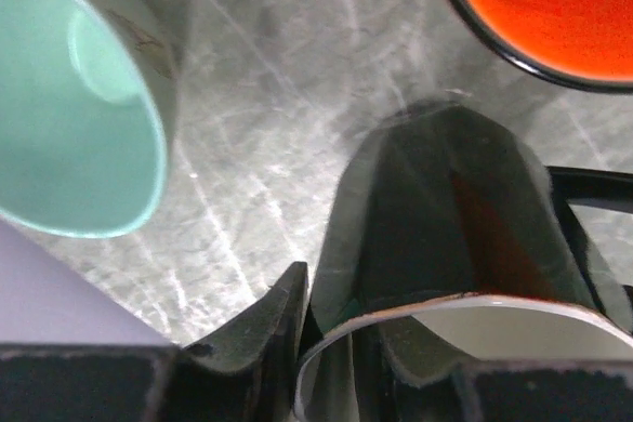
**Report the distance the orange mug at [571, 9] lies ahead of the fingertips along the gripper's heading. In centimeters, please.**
~1.1 centimetres

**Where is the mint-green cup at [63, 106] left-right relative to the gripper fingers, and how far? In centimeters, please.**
Left by 11.1 centimetres

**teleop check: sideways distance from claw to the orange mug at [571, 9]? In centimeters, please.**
Right by 5.0 centimetres

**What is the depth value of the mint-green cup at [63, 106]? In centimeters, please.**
~17.0 centimetres

